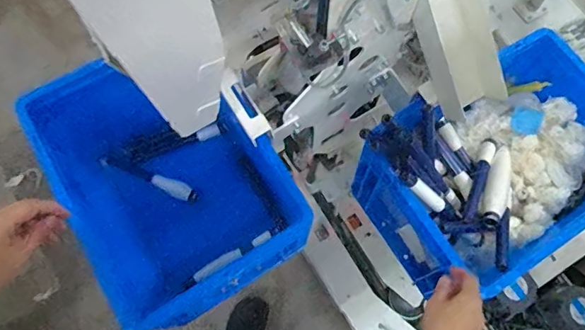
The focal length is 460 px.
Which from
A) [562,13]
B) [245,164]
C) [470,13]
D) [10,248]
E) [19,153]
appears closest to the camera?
[10,248]

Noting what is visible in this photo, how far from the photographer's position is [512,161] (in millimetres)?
777

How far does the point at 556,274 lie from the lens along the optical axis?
1.188 m

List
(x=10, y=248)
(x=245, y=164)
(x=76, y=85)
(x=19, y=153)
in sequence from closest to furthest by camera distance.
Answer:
(x=10, y=248)
(x=76, y=85)
(x=245, y=164)
(x=19, y=153)

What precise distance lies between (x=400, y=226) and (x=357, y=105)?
0.792ft

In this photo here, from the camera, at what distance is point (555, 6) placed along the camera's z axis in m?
1.015

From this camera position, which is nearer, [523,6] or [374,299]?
[523,6]

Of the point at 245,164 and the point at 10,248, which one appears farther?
the point at 245,164

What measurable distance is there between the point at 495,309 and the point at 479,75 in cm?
64.1

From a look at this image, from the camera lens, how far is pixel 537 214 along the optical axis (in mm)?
749

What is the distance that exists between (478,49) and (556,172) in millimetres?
268

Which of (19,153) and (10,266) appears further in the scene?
(19,153)

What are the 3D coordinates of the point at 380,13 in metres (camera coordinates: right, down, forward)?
(0.112, -0.192, 0.566)

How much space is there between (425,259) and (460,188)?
14.9cm

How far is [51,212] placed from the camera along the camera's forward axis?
51.4 centimetres

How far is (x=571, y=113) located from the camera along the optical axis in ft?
2.522

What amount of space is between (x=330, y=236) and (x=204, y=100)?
767 millimetres

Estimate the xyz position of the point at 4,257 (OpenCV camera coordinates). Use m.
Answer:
(-0.291, 0.093, 0.485)

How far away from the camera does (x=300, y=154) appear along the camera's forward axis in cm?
105.2

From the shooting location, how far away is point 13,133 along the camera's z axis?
66.73 inches

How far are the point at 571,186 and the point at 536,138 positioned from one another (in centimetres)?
10.6

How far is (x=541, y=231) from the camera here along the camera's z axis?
72.0cm

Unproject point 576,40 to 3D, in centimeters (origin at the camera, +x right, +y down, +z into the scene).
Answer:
(61.9, -27.0, 95.1)
